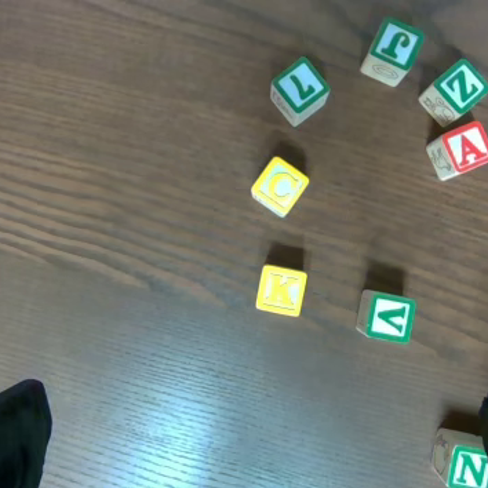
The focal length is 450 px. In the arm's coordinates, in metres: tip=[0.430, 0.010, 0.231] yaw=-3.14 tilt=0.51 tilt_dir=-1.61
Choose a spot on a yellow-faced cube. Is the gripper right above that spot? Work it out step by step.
Yellow-faced cube: pixel (283, 281)
Going straight down, the gripper lands at: (251, 310)
Error right in the image ≈ 0.021 m
Error up in the image ≈ 0.022 m
Image right, in the arm's axes = (cos(yaw), sin(yaw)) = (cos(-3.14), sin(-3.14)) = (-1.000, -0.002)
Image up, in the arm's axes = (-sin(yaw), cos(yaw)) = (0.002, -1.000)
Move = error right · image right + error up · image up = 0.021 · (-1.000, -0.002) + 0.022 · (0.002, -1.000) = (-0.021, -0.022) m
Target = tip + move = (0.430, 0.010) + (-0.021, -0.022) = (0.409, -0.012) m
Distance to move = √((-0.021)² + (-0.022)²) = 0.030 m
Lined up (within 0.02 m)? 0.030 ≥ 0.02, so no
